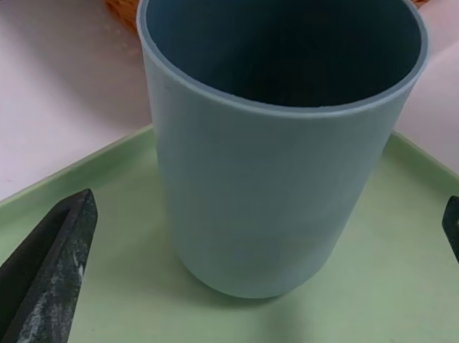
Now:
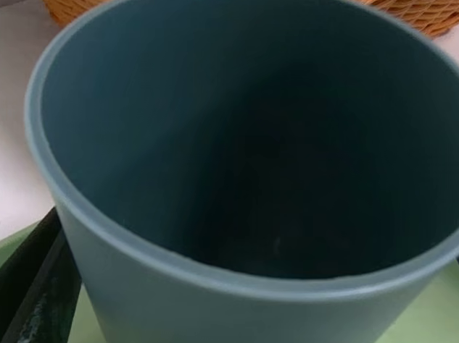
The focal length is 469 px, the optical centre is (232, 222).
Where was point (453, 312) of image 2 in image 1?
[431, 216]
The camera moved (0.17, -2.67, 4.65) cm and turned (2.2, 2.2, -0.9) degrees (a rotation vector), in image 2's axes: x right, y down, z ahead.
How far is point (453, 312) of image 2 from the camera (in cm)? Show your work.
Match in image 1: (431, 216)
Lens distortion: small
With the camera's turn undone = (431, 216) rotated by (-2.2, -2.2, 0.9) degrees = (410, 237)
Parallax in y = 237 - 312 = -75 px
Pixels from centre = 237 - 222 = 15 px
Depth = (focal length * move down - pixels from centre * move ahead) / parallax = (469 * (-2.67) - 15 * 4.65) / (-75) = (-1252.23 - 69.75) / (-75) = -1321.98 / (-75) = 17.6 cm
